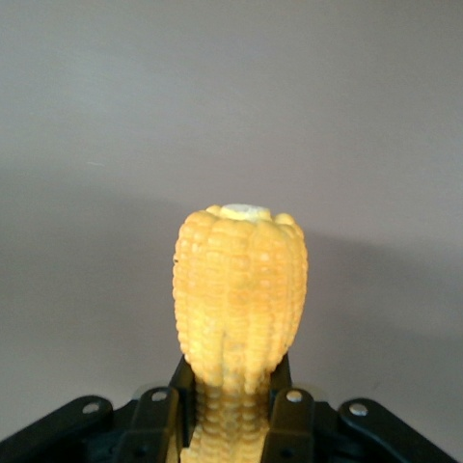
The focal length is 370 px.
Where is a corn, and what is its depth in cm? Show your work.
Position in the image: (239, 272)
Endpoints: (178, 333), (294, 333)
Size in pixels = 294 − 178 = 116 px
Physical size ≈ 4.3 cm
Depth = focal length × physical size / size in pixels = 370 × 4.3 / 116 = 13.7 cm
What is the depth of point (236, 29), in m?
0.261
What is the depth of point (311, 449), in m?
0.088
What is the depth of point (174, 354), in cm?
30.3
